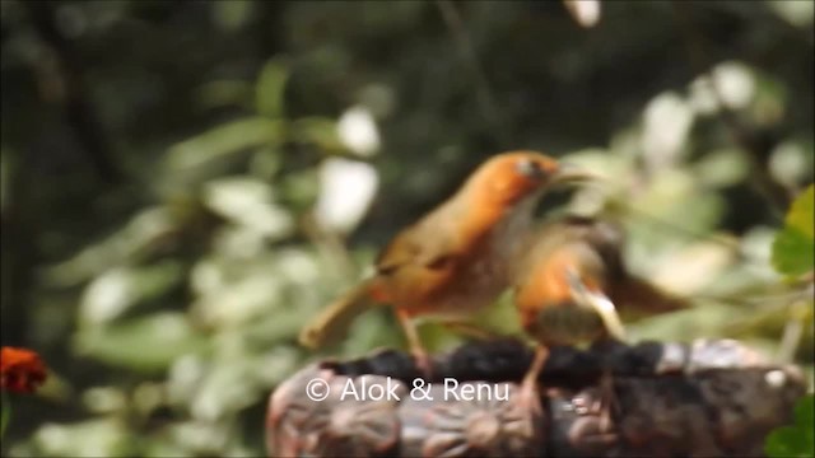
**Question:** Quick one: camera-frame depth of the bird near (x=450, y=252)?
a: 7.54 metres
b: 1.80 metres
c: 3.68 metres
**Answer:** b

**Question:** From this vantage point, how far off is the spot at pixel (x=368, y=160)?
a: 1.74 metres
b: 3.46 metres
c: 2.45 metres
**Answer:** c

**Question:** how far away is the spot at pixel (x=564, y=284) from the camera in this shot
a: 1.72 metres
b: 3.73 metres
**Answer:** a

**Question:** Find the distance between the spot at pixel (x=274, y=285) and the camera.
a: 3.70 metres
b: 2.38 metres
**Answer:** b

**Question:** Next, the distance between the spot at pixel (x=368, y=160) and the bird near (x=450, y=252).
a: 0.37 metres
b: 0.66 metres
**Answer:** b

